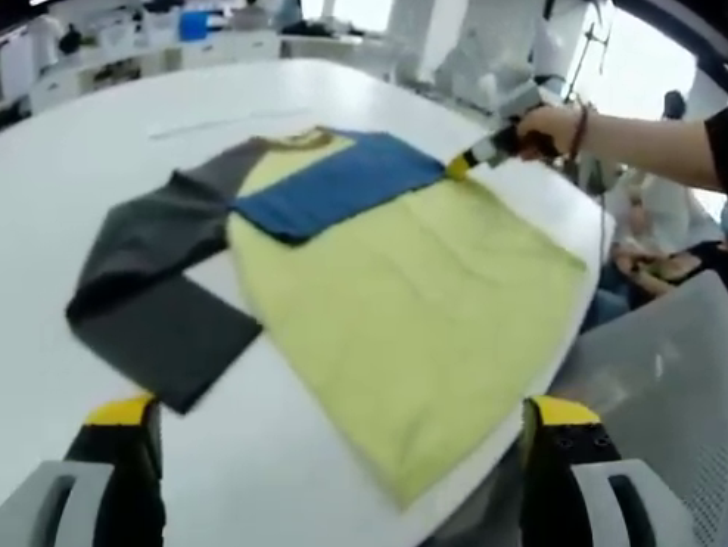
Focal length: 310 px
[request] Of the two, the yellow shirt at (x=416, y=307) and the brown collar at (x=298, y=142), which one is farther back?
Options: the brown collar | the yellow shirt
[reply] the brown collar
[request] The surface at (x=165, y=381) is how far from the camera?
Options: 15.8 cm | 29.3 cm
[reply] 15.8 cm
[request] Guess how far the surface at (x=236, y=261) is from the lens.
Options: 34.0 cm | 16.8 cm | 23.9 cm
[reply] 23.9 cm
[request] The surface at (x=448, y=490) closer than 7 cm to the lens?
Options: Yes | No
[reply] No
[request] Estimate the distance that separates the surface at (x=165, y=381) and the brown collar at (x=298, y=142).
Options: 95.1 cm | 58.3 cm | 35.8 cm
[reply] 35.8 cm
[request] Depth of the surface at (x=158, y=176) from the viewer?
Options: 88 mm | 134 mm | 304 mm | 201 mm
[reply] 304 mm
